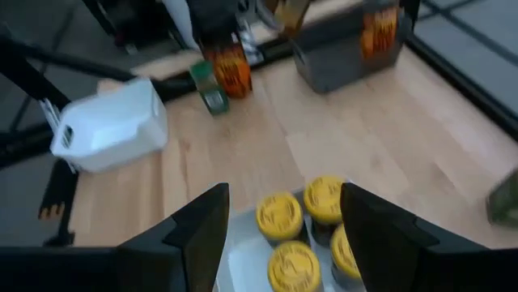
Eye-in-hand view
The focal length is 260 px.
What's your best estimate of how long the green-lidded jar located at <211, 92> is (cm)? Roughly is fine.

11 centimeters.

Does the green-lidded jar located at <211, 92> surpass 2 centimeters in width?

Yes.

Tell me the distance from the camera to the green-lidded jar located at <211, 92>. Answer in cm. Roughly is fine.

49 centimeters.

